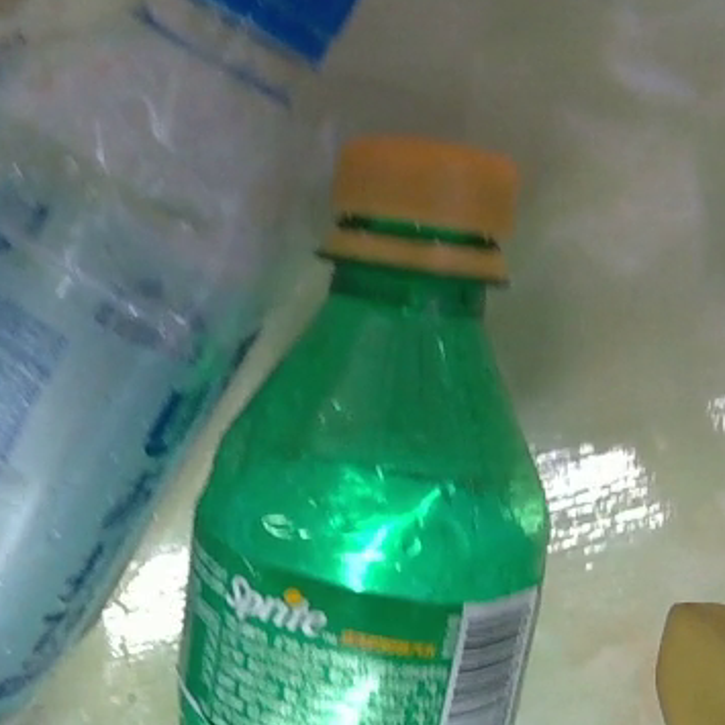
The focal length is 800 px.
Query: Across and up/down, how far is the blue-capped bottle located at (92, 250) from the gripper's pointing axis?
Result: Left: 0.034m and up: 0.035m
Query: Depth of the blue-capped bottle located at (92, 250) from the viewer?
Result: 0.119m
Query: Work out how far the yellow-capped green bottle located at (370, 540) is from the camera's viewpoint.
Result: 0.113m
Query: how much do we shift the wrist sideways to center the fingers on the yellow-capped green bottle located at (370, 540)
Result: Right: 0.007m
